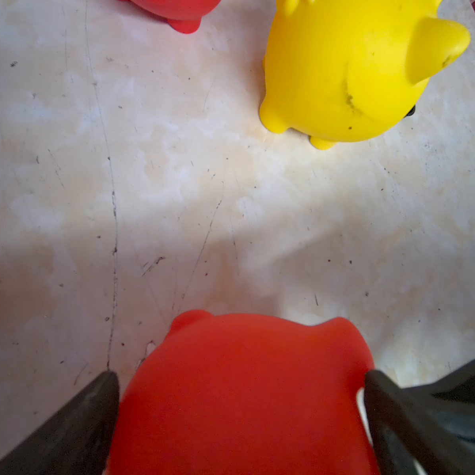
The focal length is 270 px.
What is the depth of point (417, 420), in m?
0.07
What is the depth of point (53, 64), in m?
0.16
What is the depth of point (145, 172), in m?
0.17
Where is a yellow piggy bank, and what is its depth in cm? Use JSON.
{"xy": [355, 56], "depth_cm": 15.2}
